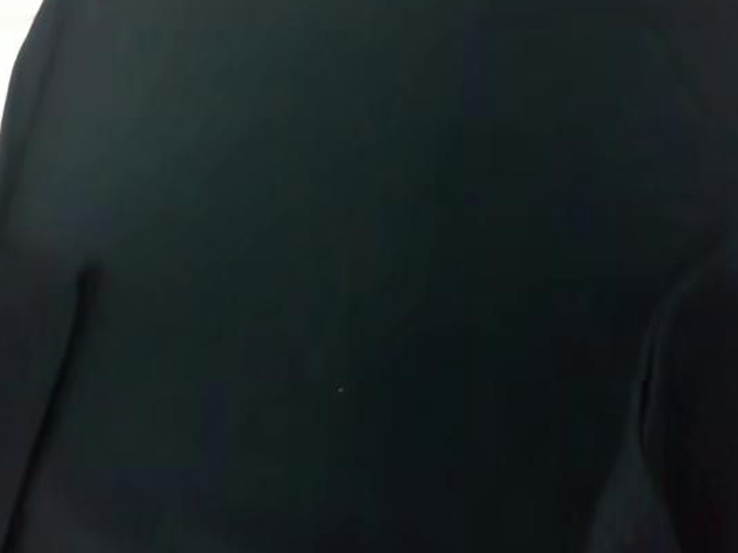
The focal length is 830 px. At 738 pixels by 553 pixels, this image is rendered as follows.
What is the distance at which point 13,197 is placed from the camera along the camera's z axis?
460 millimetres

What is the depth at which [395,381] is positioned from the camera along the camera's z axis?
0.303 meters

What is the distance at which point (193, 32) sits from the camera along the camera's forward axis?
448 millimetres

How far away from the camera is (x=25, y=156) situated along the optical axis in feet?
1.545

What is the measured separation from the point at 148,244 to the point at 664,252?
0.235 meters

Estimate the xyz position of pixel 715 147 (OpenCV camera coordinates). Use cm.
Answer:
(11.7, -4.4, 28.1)

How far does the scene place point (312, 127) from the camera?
0.376 meters

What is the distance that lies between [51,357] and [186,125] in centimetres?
13.0

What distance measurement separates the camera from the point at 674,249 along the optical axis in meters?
0.273

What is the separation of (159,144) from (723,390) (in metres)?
0.292

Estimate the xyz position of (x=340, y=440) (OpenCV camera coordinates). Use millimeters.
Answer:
(-10, 60, 304)

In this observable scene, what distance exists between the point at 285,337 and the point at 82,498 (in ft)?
0.359

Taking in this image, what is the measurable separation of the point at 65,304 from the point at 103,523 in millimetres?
115

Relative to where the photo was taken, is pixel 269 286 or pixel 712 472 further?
pixel 269 286

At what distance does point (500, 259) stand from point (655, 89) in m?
0.083

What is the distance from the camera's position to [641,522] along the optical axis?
24.3 cm

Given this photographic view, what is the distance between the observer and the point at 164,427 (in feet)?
1.130

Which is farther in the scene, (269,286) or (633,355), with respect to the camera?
(269,286)

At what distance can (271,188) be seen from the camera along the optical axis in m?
0.372

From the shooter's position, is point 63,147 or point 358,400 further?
point 63,147

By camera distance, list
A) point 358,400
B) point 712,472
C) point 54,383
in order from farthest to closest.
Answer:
1. point 54,383
2. point 358,400
3. point 712,472

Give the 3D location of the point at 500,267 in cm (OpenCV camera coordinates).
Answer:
(4.8, -0.3, 30.1)

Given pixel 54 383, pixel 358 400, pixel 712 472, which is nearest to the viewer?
pixel 712 472
